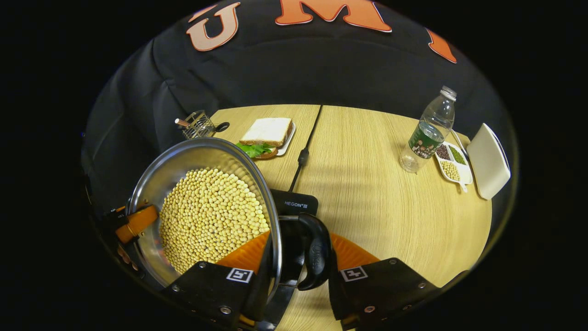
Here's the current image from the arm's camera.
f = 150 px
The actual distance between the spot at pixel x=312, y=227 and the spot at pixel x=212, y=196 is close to 6.0in.
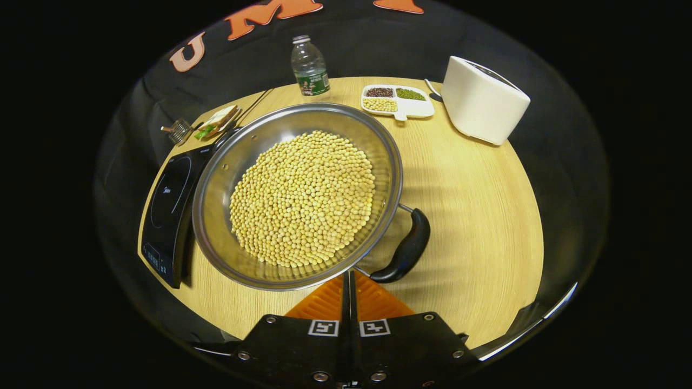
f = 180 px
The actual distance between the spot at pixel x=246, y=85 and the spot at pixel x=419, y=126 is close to 26.8in.
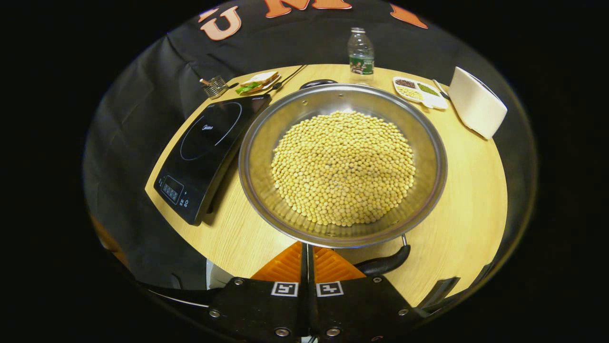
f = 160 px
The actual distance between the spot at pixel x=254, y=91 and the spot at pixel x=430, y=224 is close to 23.9in.
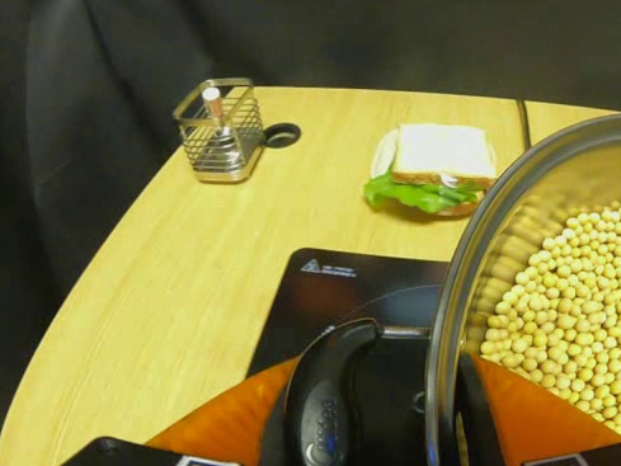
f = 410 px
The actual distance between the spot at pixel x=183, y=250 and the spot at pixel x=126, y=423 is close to 7.9in.
